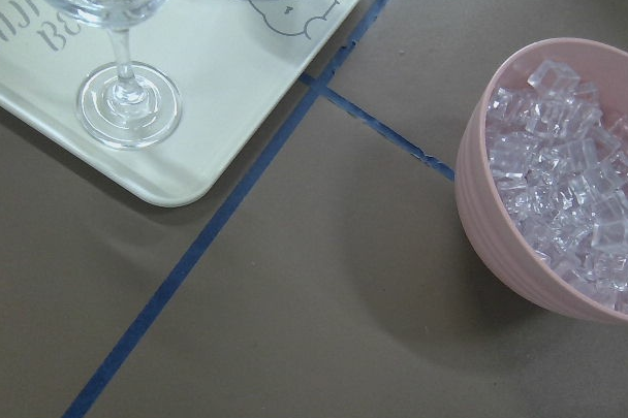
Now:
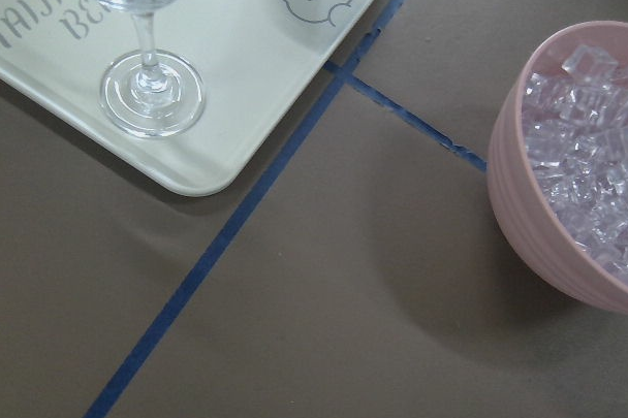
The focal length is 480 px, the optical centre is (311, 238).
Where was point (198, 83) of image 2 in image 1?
[175, 94]
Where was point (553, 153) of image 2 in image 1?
[517, 164]
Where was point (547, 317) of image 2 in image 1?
[514, 323]
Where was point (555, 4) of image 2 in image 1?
[525, 18]
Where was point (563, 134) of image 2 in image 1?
[528, 146]
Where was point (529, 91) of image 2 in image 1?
[495, 104]
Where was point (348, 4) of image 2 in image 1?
[324, 18]
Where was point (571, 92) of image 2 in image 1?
[536, 105]
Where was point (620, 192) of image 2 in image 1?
[581, 202]
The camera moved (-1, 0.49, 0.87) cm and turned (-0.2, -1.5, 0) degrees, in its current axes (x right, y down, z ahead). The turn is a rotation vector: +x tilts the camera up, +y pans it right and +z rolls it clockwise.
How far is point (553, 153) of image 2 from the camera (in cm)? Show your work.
Match in image 1: (517, 164)
Lens distortion: small
With the camera's turn undone = (517, 164) rotated by (0.2, 1.5, 0) degrees = (532, 161)
Shift in x = 532 - 553 = -21 px
Pixels from centre = 532 - 311 = 221 px
Depth = (focal length · move right - pixels from centre · move ahead) / shift = (480 · (-1) - 221 · 0.87) / (-21) = (-480 - 192.27) / (-21) = -672.27 / (-21) = 32.0 cm
